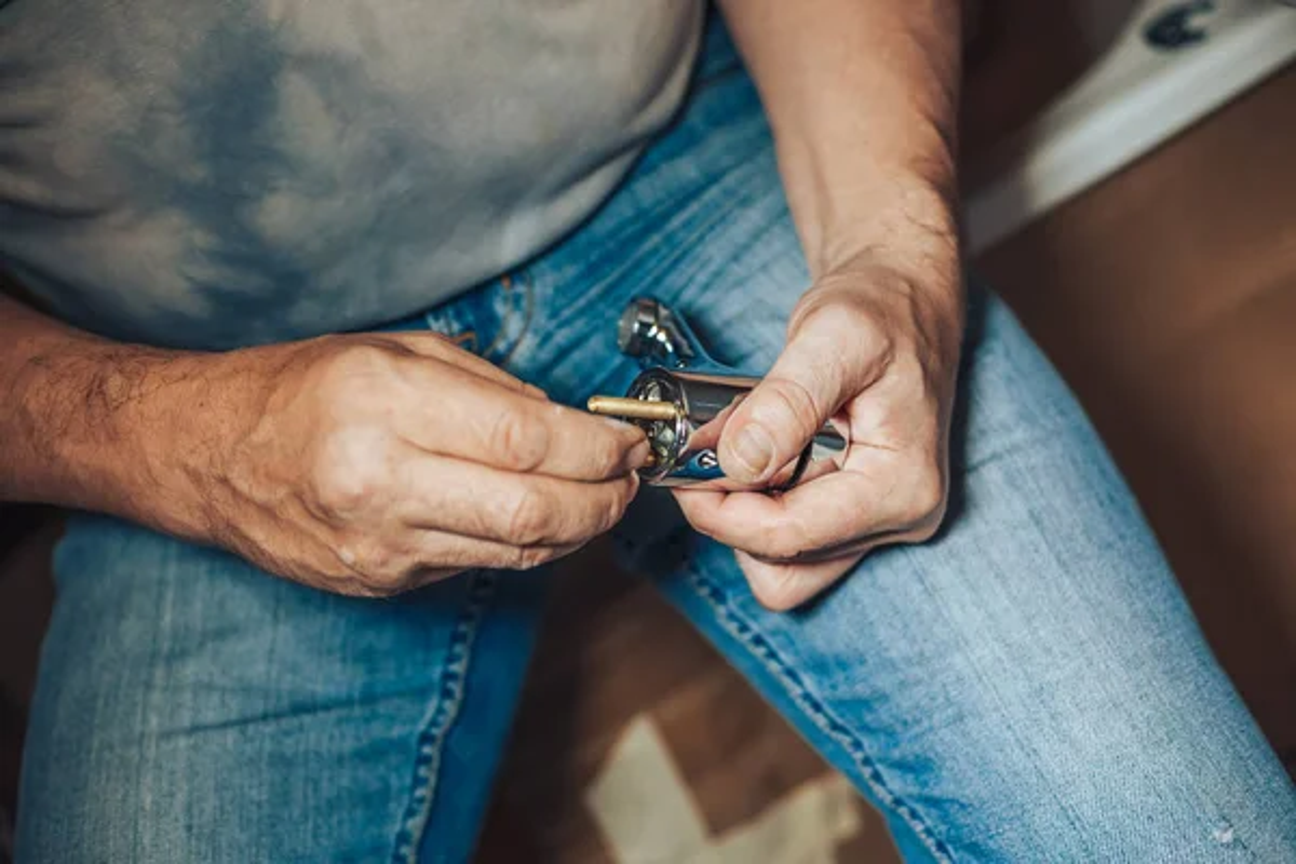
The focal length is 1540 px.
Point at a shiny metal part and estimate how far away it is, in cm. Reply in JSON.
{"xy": [690, 405], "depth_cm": 50.2}
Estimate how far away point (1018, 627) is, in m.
0.573
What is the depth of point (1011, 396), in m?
0.612
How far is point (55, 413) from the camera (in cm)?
54.6
